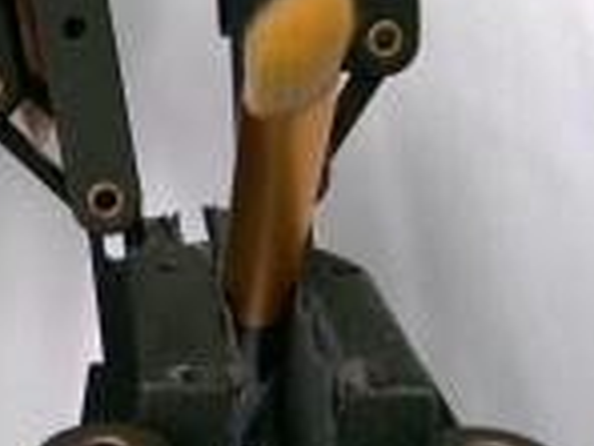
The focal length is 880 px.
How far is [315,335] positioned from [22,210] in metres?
0.225

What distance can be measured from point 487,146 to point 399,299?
6.7cm

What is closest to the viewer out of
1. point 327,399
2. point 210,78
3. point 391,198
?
point 327,399

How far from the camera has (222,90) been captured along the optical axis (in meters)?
0.319

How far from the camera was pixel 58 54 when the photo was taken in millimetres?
133

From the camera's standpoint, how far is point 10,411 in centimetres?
25.0

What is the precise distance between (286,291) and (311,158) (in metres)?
0.017

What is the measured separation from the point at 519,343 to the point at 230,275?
7.47 inches

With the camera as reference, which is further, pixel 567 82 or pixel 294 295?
pixel 567 82

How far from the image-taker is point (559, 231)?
289mm

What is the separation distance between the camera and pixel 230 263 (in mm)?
94

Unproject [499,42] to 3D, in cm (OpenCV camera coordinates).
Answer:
(7.1, -6.5, 33.3)

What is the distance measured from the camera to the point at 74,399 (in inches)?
9.95

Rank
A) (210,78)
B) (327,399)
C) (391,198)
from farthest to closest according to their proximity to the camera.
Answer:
(210,78) → (391,198) → (327,399)

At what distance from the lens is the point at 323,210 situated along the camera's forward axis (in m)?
0.292

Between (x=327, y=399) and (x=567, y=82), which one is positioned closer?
(x=327, y=399)

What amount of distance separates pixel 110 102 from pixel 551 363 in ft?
0.574

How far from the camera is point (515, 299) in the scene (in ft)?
0.905

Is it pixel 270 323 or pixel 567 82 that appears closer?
pixel 270 323

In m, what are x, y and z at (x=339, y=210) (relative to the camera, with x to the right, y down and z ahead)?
(0.013, -0.004, 0.292)

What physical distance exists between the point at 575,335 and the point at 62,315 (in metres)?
0.155

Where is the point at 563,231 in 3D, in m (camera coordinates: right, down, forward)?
(0.082, 0.003, 0.289)

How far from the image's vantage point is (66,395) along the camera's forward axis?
0.254m
